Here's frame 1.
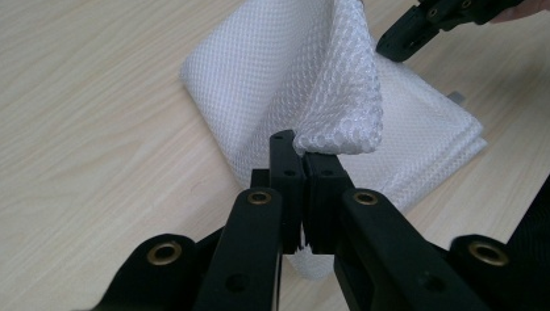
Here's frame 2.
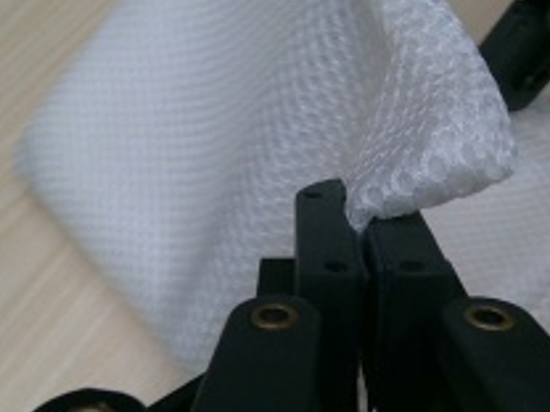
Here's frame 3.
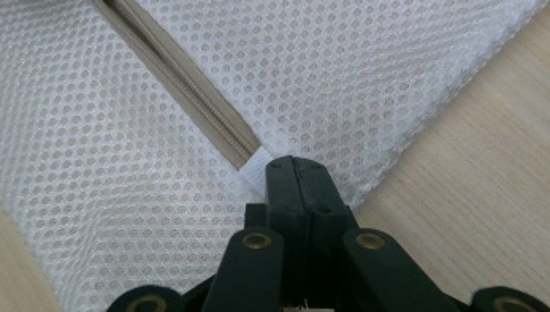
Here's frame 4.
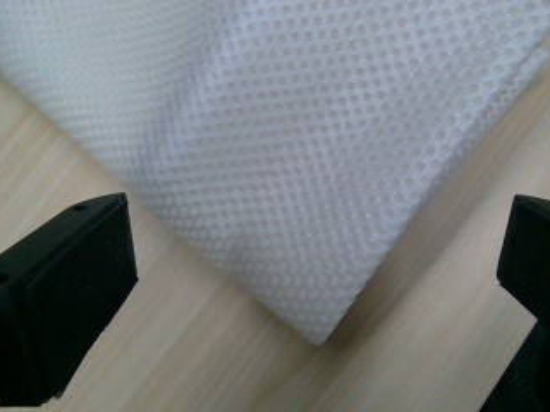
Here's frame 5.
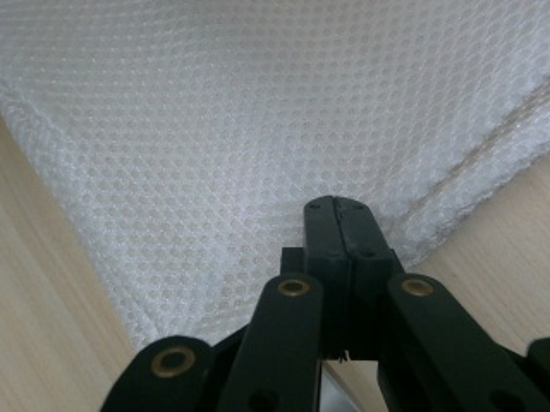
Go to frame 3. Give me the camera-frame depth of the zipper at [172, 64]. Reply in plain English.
In camera coordinates, the zipper at [172, 64] has a depth of 124 mm.
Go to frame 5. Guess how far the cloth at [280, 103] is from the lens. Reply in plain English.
The z-distance from the camera to the cloth at [280, 103] is 129 mm.
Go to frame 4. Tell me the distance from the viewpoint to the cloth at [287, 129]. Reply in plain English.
The distance between the lens and the cloth at [287, 129] is 136 mm.
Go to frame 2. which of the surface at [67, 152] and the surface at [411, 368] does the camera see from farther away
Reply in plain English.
Of the surface at [67, 152] and the surface at [411, 368], the more remote from the camera is the surface at [67, 152].
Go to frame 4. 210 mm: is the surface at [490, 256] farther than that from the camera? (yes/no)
No.
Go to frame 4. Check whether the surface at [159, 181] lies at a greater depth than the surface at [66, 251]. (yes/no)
Yes.
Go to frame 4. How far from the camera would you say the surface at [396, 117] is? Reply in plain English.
The distance between the lens and the surface at [396, 117] is 125 mm.
